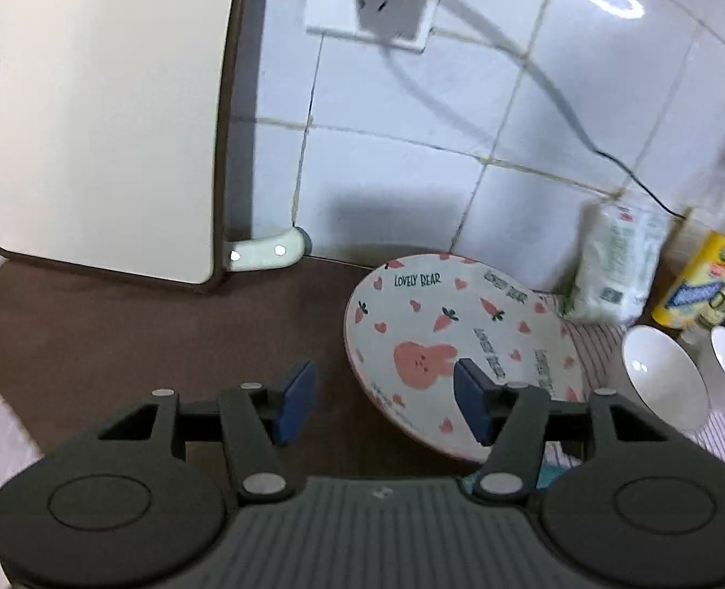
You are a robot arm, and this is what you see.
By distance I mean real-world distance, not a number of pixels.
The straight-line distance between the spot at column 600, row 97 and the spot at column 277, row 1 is 26.8cm.
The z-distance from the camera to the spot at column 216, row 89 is 22.4cm.
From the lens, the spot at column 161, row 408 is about 8.5cm away.
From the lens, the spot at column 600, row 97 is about 26.7cm away.
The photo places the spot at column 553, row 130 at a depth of 29.4cm.
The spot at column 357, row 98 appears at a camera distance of 28.0cm.
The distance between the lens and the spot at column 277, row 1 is 22.2cm.
